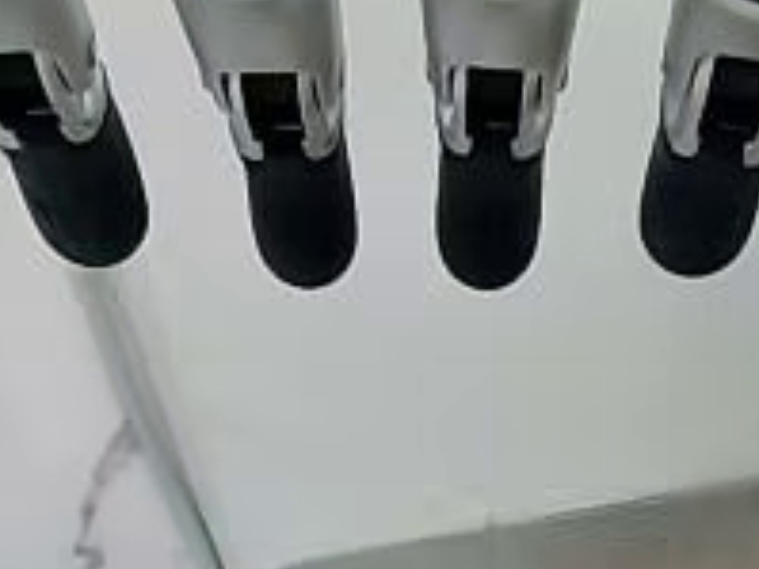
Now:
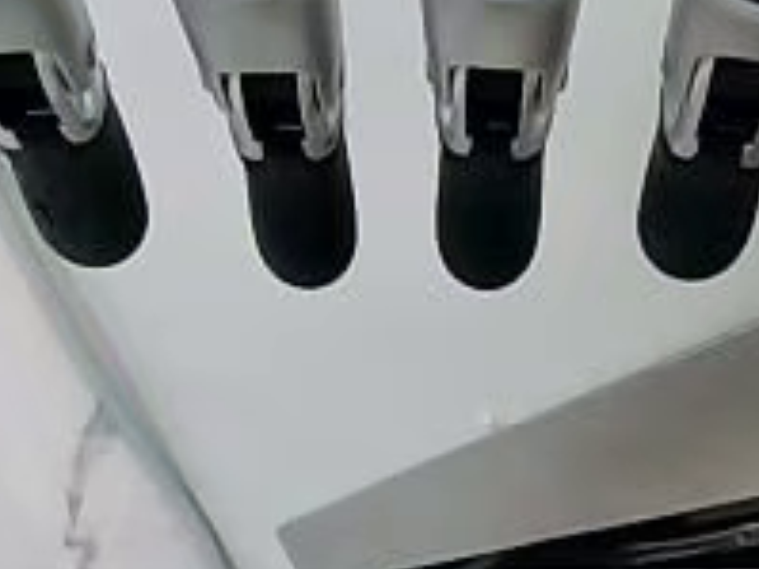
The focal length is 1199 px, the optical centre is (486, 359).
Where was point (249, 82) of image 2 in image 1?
on the gripper
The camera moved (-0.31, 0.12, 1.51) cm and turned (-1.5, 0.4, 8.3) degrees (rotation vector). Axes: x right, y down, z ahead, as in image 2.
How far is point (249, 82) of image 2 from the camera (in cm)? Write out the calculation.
Same point in image 1: it moves with the camera, so can't triangulate
Depth by eye ≈ 15.4 cm
